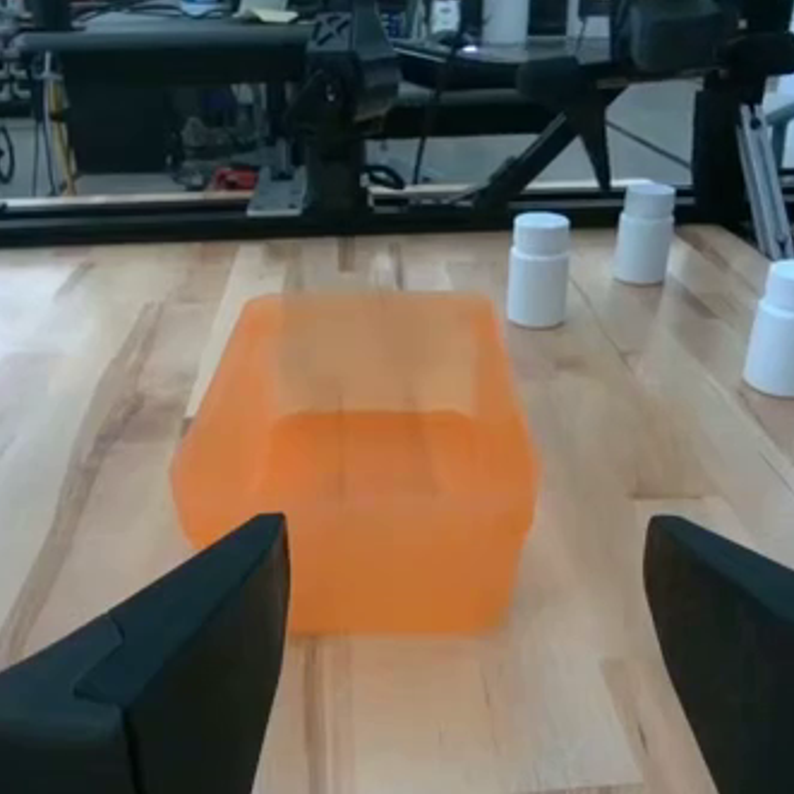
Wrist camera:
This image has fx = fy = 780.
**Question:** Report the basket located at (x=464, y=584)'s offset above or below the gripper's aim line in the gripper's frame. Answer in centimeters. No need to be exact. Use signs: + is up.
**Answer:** -10

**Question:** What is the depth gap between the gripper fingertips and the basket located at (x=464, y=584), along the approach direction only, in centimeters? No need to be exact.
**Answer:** 15

